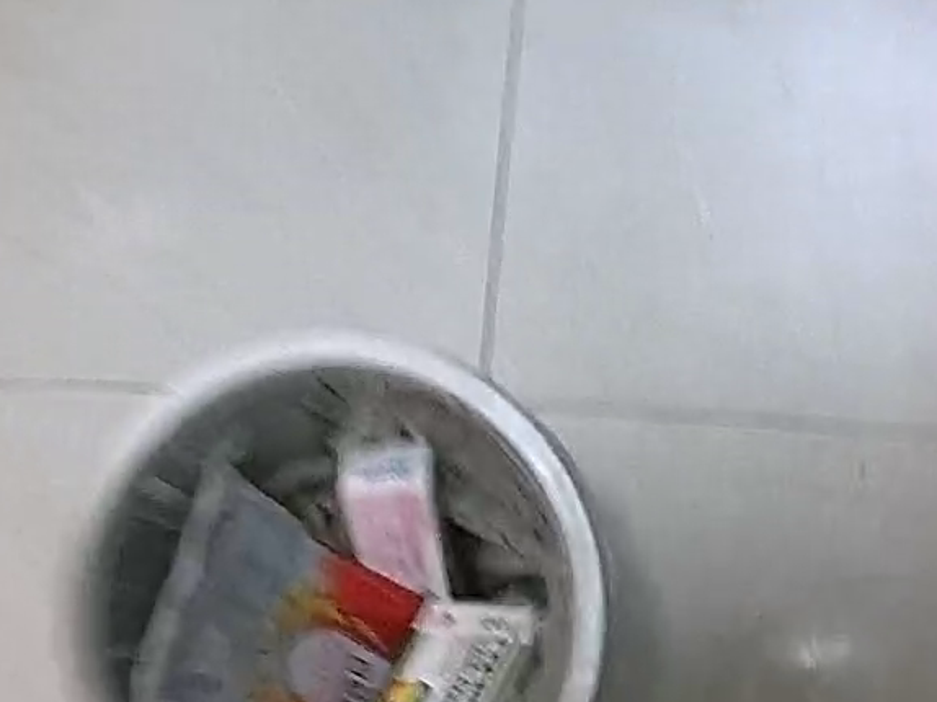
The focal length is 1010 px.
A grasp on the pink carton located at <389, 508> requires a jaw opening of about 53 mm.
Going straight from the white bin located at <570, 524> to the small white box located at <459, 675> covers 129 mm.
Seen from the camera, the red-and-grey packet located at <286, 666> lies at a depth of 487 mm.
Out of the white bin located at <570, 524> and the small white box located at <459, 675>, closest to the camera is the white bin.
